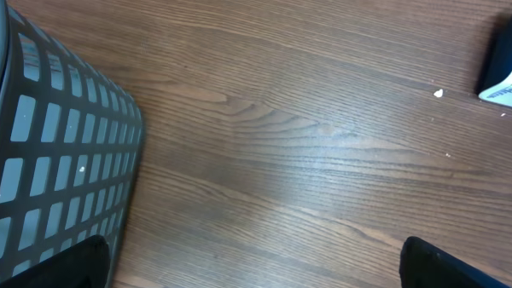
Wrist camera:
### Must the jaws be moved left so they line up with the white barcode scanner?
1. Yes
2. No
2

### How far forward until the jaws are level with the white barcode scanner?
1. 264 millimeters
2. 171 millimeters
1

